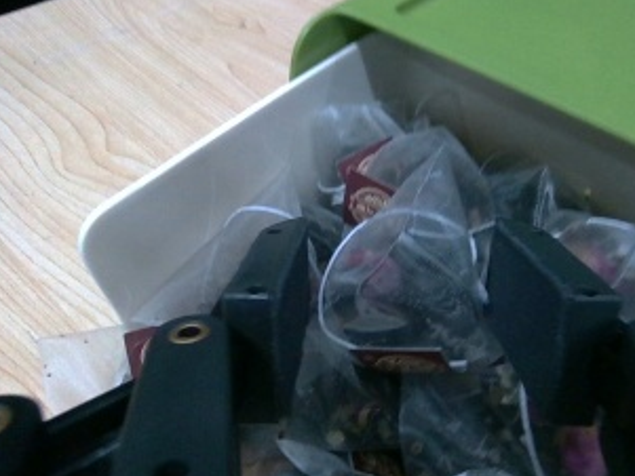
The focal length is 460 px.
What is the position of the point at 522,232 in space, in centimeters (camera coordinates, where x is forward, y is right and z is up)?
(8.5, 3.9, 0.1)

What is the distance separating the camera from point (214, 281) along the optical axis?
12.6 centimetres

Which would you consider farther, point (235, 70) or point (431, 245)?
point (235, 70)

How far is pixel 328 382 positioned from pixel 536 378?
0.054 meters

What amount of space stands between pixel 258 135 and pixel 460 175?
0.059 metres

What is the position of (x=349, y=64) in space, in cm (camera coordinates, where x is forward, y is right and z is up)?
(13.9, 1.0, 5.3)

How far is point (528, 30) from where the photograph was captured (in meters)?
0.131

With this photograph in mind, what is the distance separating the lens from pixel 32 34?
36.5cm

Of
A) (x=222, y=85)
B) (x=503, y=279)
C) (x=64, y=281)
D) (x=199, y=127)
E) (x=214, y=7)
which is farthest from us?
(x=214, y=7)

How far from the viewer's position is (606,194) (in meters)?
0.129

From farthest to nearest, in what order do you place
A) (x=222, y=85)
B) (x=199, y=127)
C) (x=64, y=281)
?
(x=222, y=85)
(x=199, y=127)
(x=64, y=281)

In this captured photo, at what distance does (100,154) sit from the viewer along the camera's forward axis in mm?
281

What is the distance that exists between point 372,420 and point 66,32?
38.5 cm

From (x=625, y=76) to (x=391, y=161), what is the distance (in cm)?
6.7

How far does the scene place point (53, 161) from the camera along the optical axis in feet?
0.913

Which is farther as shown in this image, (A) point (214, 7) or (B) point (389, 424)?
(A) point (214, 7)

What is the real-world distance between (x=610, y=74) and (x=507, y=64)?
31 mm

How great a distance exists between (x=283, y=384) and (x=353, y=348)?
2.8 centimetres

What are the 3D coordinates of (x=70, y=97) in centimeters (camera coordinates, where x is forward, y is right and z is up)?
(31.6, -16.3, 9.3)

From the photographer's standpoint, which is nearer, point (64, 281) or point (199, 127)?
point (64, 281)

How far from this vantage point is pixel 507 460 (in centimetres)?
9.6

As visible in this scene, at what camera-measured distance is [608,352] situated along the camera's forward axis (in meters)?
0.066

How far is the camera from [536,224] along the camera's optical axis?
5.12 inches
